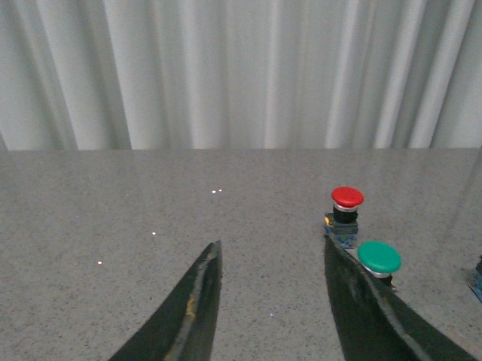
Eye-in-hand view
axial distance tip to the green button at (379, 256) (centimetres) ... 13
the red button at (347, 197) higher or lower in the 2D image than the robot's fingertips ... higher
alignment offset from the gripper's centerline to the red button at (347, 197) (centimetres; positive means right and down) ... [12, 12]
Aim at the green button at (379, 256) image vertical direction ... down
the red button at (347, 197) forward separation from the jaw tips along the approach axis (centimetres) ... 23
